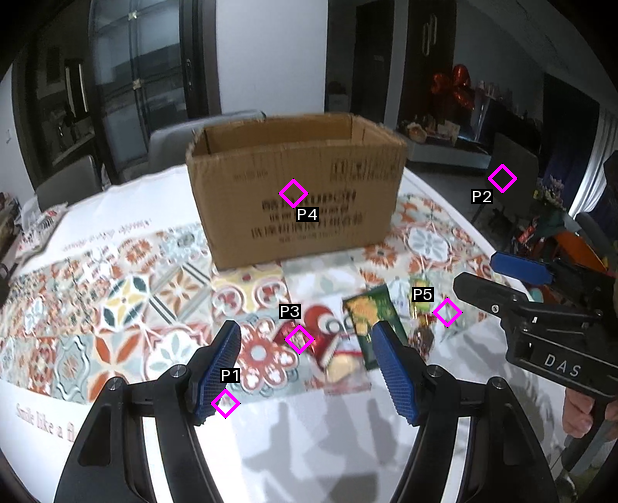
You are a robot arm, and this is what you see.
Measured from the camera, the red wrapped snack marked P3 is 21.1 cm away.
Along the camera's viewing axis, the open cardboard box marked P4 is 23.2 cm out.
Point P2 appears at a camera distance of 100.2 cm.
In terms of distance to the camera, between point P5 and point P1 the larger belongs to point P5.
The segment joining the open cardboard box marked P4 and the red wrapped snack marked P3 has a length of 14.2 cm.
